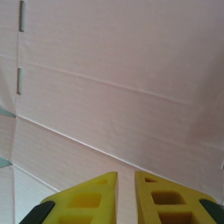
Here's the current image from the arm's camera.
What's the z-distance of the paper box @ (139, 70) from the camera?
(A) 10 centimeters
(B) 20 centimeters
(C) 43 centimeters
(D) 90 centimeters
(A) 10 centimeters

the depth at the point at (46, 168)?
(A) 23 centimeters
(B) 14 centimeters
(B) 14 centimeters

how far the paper box @ (139, 70) from the point at (221, 64)
(A) 2 centimeters
(B) 7 centimeters
(C) 4 centimeters
(D) 1 centimeter
(C) 4 centimeters

The point at (166, 104) and the point at (99, 152): which is further from the camera?
(A) the point at (166, 104)
(B) the point at (99, 152)
(B) the point at (99, 152)

what is distance of the point at (166, 27) to the camera
(A) 13 centimeters
(B) 9 centimeters
(B) 9 centimeters

Kindly provide the distance between the point at (99, 152) and the point at (46, 168).
5 centimeters

